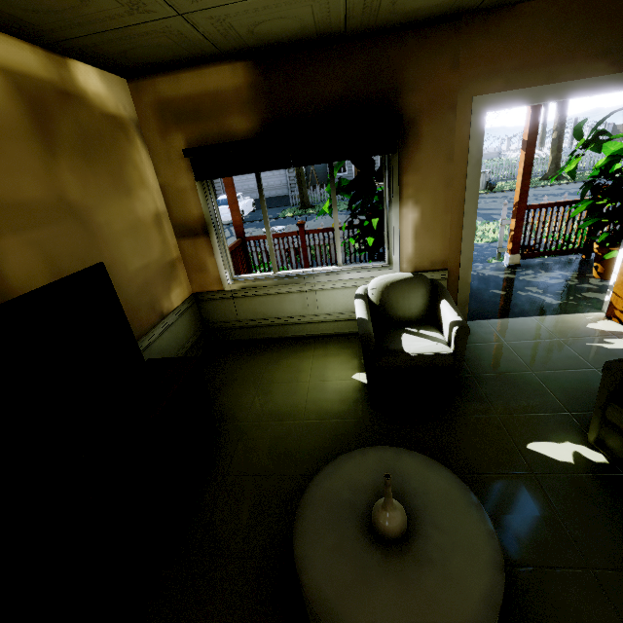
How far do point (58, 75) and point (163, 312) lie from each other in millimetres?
1920

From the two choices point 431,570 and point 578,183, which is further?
point 578,183

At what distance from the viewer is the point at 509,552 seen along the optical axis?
1.58 m

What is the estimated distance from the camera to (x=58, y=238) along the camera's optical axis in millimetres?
2053

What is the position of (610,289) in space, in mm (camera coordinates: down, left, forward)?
(-237, -3234, 3365)

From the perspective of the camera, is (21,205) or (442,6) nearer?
(21,205)

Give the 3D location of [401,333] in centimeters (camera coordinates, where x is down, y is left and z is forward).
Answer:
(19, -78, 269)

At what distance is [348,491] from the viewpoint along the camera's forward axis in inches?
63.0

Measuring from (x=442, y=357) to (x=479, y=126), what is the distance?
207cm

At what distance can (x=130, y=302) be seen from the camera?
2672 mm

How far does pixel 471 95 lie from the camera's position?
8.73ft

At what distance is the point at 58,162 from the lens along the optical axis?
2096mm

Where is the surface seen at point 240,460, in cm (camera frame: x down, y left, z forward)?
(110, 52, 229)

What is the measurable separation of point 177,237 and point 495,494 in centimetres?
357

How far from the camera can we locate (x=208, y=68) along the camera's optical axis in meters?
2.74

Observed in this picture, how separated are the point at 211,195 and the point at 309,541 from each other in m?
3.08

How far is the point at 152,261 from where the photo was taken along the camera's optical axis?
9.86 feet

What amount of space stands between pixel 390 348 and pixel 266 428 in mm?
1210

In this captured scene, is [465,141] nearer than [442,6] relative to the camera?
No

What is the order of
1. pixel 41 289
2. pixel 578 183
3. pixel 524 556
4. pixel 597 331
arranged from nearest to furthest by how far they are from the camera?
pixel 41 289, pixel 524 556, pixel 597 331, pixel 578 183

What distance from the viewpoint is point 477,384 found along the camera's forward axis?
2.70 m

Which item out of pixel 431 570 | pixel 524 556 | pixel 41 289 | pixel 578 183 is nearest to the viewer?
pixel 431 570

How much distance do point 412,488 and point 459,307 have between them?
243cm
